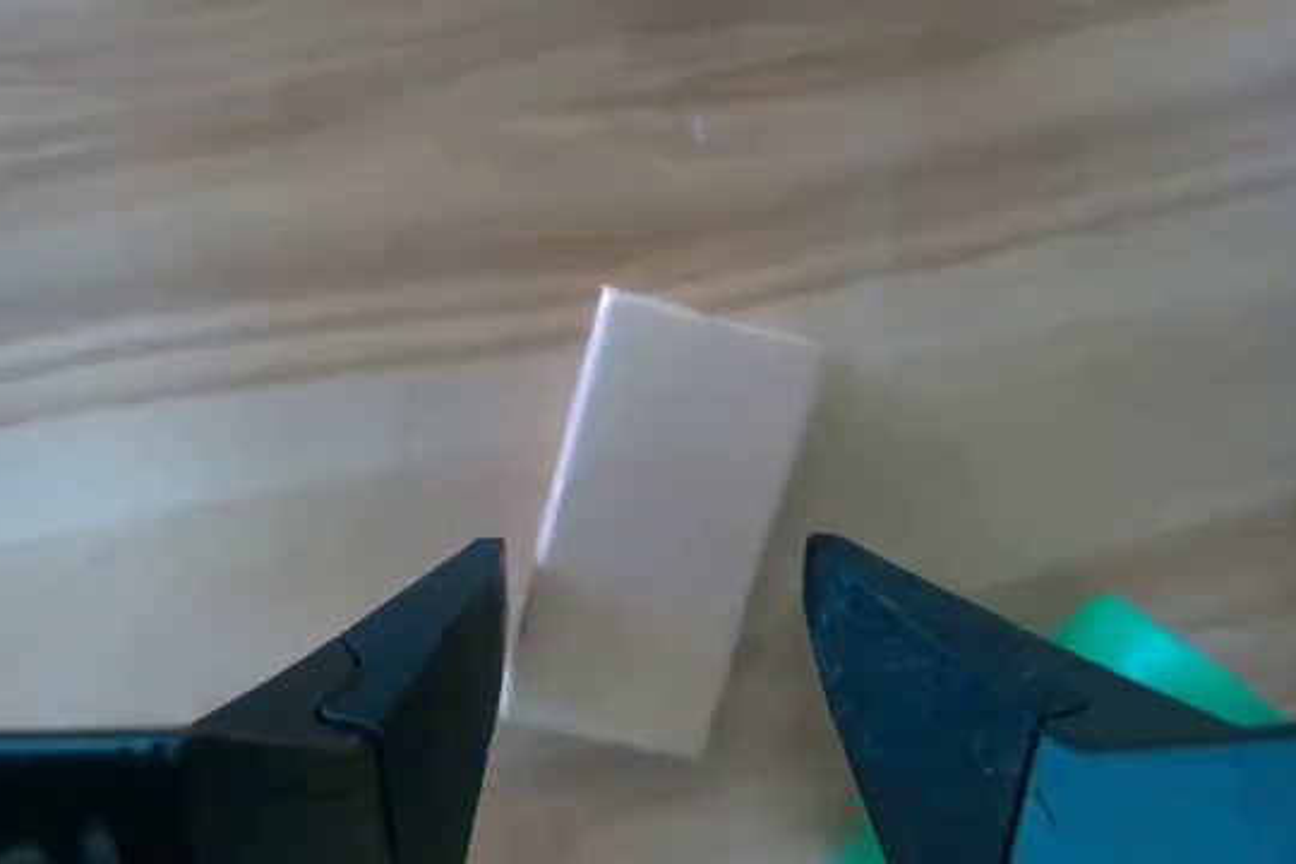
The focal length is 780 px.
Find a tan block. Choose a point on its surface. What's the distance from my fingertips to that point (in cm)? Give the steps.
Where the fingertips would meet: pixel (667, 565), depth ≈ 10.9 cm
Tan block: pixel (663, 519), depth ≈ 10.8 cm
Forward = object depth - fingertip depth = 10.8 - 10.9 = -0.1 cm
Right of the fingertips ≈ -0.1 cm
Down from the fingertips ≈ -0.6 cm
Total distance = sqrt(forward^2 + right^2 + down^2) = sqrt((-0.1)^2 + (-0.1)^2 + (-0.6)^2) = 0.6 cm
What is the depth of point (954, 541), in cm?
12.1
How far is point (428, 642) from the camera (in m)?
0.073
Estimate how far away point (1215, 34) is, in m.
0.107
